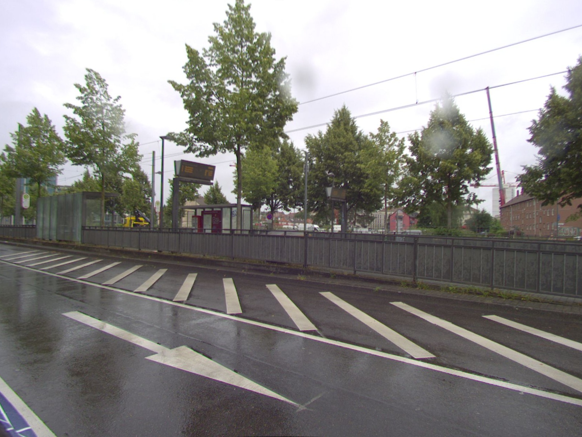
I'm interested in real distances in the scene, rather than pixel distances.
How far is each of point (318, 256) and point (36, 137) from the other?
969 inches

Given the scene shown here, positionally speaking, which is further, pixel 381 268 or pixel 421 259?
pixel 381 268

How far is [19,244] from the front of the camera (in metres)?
24.6

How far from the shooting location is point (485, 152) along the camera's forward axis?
28828mm

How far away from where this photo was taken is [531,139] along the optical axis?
2682 centimetres

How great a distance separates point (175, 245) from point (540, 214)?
88.9 metres

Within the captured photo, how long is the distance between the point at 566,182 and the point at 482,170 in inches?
223

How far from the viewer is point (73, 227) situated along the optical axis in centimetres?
1936

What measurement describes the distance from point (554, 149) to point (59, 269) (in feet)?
94.6

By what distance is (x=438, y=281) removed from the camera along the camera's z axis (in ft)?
25.2

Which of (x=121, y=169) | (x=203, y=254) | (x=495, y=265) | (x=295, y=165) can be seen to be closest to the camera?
(x=495, y=265)

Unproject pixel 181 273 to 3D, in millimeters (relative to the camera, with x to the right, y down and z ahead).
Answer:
(-3422, 1657, 11226)

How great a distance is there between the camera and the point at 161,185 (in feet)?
46.1

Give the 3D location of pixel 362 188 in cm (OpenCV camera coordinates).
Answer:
(636, -258, 3277)

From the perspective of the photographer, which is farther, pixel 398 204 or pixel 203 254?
pixel 398 204

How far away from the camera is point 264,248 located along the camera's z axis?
10.3 meters

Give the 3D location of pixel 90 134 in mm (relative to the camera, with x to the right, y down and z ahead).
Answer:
(-9451, -3868, 16869)

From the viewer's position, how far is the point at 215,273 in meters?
10.5

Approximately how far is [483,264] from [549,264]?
3.27ft

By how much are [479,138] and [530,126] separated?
3.34 meters

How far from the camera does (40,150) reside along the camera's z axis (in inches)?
892

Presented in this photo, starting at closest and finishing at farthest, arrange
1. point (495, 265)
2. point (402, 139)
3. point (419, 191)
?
point (495, 265)
point (402, 139)
point (419, 191)

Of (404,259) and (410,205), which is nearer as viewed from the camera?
(404,259)
